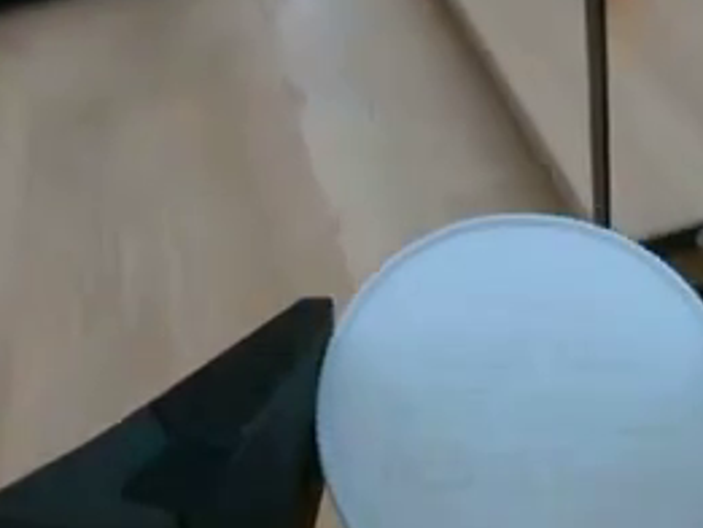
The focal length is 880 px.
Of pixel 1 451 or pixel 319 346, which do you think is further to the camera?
pixel 1 451

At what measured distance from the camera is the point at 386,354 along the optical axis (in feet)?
0.313

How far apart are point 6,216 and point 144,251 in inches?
3.34

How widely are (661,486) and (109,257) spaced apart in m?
0.341

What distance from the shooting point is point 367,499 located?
90 millimetres

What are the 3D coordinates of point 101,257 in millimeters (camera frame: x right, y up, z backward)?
(-110, 4, -399)

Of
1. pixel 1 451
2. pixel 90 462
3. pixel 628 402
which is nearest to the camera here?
pixel 90 462

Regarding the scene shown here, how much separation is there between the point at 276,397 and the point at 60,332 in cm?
31.3

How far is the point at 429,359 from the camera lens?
0.094 meters

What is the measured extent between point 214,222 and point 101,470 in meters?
0.338

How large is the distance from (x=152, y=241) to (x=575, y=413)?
331 mm

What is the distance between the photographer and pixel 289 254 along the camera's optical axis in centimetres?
37.5

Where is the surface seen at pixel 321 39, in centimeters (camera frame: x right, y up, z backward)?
(-1.6, 12.8, -48.9)

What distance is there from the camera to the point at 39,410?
347 millimetres

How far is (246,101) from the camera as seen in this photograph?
46.2cm

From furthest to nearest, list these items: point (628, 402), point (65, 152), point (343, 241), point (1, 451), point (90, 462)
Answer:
point (65, 152)
point (343, 241)
point (1, 451)
point (628, 402)
point (90, 462)

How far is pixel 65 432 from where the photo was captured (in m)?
0.337

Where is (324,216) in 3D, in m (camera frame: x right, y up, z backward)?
(-0.011, 0.021, -0.387)

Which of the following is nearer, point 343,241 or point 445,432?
point 445,432

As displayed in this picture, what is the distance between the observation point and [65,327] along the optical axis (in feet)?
1.228

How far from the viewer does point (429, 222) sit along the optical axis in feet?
1.216

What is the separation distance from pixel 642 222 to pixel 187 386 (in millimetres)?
232

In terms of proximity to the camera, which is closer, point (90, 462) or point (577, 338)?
point (90, 462)
